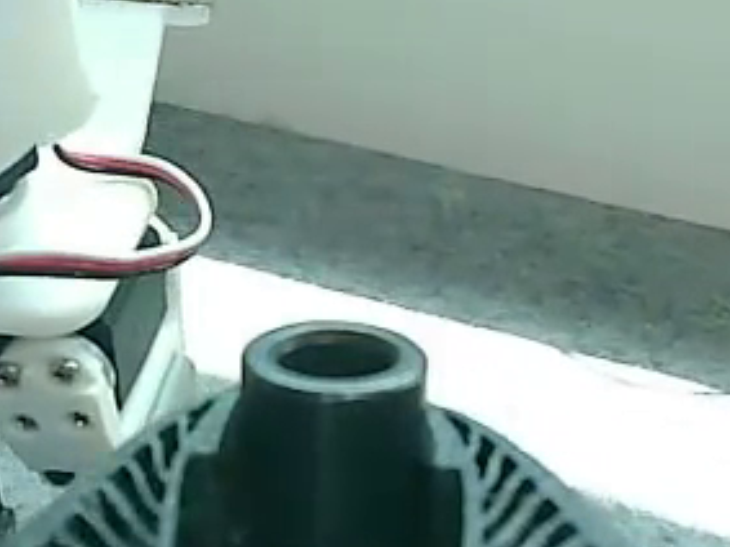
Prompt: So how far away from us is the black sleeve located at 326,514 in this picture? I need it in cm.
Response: 11.7 centimetres

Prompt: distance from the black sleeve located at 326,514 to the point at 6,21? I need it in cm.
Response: 9.9 centimetres

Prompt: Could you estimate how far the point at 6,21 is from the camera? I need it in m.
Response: 0.175 metres

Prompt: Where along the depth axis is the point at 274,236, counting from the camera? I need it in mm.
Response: 431 millimetres

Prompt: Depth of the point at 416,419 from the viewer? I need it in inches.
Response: 4.6 inches

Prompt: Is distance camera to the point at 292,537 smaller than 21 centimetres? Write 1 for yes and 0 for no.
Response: 1

